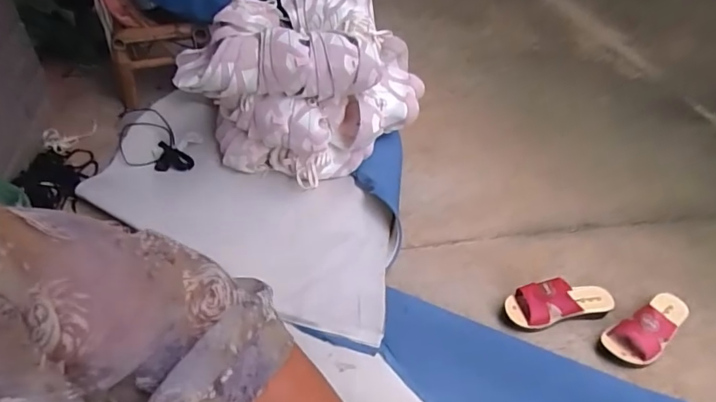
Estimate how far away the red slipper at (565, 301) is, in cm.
100.3
